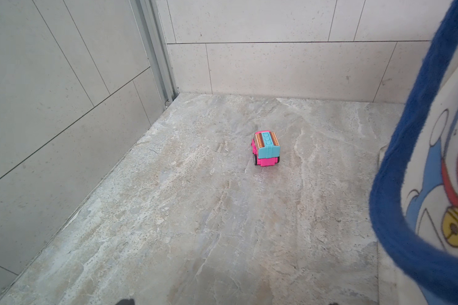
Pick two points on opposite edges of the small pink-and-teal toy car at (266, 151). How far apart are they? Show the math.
Actual size ≈ 3.9 cm
Opposite edges: (263, 131), (268, 165)
Size in pixels = √((268 - 263)² + (165 - 131)²) = 34 px
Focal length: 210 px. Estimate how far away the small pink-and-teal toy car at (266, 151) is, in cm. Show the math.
Depth = focal length × actual size / size in pixels = 210 × 3.9 / 34 = 24.1 cm
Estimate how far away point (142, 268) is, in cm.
18.7
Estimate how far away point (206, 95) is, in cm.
39.5
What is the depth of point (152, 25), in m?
0.363
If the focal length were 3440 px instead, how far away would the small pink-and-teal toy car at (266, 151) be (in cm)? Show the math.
Depth = focal length × actual size / size in pixels = 3440 × 3.9 / 34 = 394.6 cm
